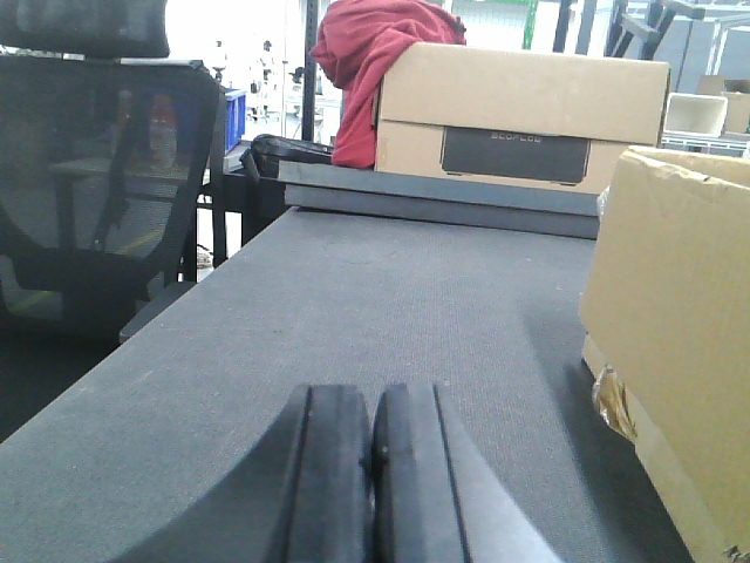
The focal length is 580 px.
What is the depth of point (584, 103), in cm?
95.6
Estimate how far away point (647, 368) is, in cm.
37.3
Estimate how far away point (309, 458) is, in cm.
8.0
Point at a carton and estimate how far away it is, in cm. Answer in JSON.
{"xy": [530, 120], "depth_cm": 96.4}
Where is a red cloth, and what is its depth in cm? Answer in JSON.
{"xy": [363, 34], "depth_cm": 98.3}
